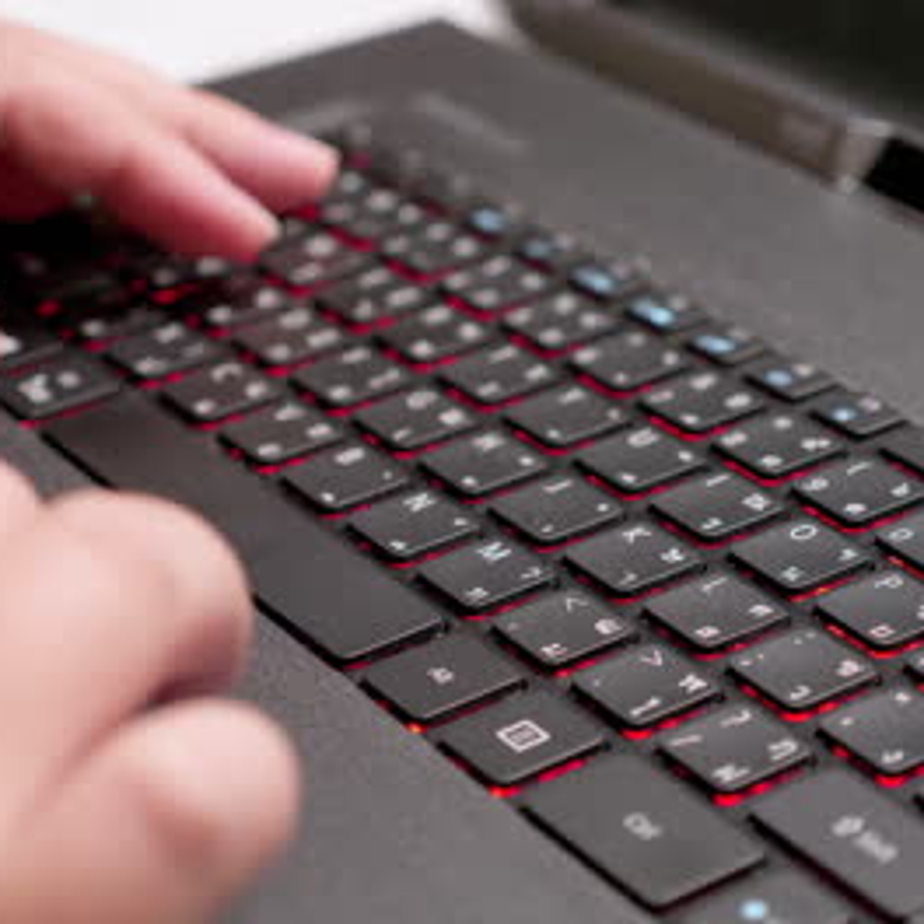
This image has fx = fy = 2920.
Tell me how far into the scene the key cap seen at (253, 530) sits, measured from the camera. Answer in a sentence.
The camera is 375 millimeters from the key cap seen at (253, 530).

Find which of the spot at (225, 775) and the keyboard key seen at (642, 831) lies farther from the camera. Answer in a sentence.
The keyboard key seen at (642, 831) is the more distant one.

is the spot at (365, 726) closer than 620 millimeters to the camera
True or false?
true

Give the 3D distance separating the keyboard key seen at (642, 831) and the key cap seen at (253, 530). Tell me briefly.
Straight line: 79 millimeters.

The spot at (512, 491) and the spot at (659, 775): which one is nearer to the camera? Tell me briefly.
The spot at (659, 775), by the look of it.

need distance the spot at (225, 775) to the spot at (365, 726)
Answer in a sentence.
It comes to 72 millimeters.

